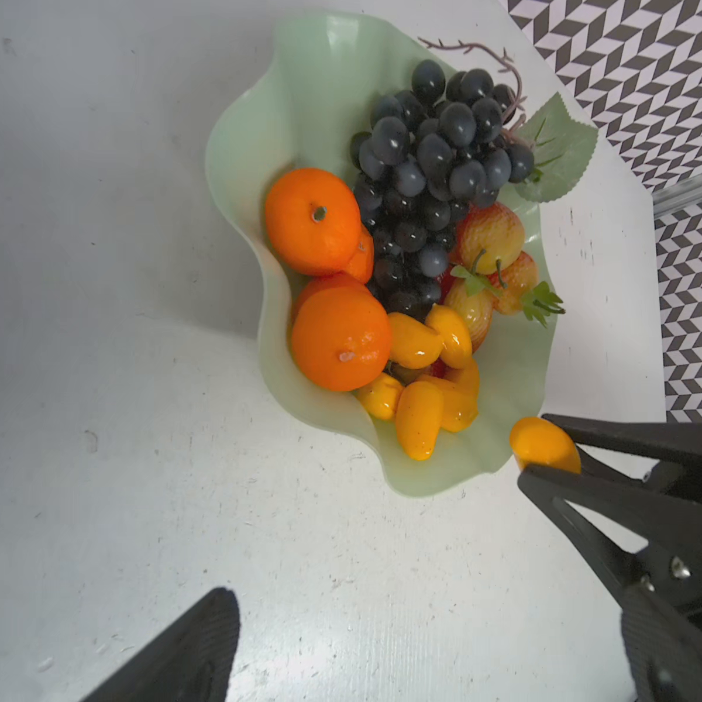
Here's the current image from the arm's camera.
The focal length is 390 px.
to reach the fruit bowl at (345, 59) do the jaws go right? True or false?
False.
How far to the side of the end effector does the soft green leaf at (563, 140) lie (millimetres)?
91 mm to the right.
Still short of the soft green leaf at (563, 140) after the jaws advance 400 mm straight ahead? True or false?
False.
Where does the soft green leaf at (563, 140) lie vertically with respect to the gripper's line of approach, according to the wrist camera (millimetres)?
98 mm up.
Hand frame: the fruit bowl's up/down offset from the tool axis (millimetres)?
128 mm up.
